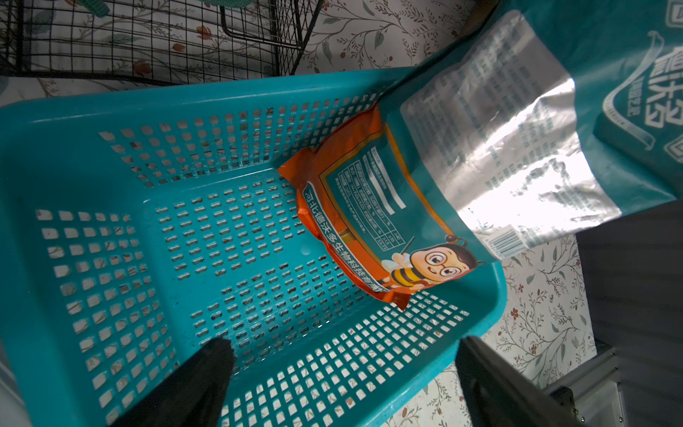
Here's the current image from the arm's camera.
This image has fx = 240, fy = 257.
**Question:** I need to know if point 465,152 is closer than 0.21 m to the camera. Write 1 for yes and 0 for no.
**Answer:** 1

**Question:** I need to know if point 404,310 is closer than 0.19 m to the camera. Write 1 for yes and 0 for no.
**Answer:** 0

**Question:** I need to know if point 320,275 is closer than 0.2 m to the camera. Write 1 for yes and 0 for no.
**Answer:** 0

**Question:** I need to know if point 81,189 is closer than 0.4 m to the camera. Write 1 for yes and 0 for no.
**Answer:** 1

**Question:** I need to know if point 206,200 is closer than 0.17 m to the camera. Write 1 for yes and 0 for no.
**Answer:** 0

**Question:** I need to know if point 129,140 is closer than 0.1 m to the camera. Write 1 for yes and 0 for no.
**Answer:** 0

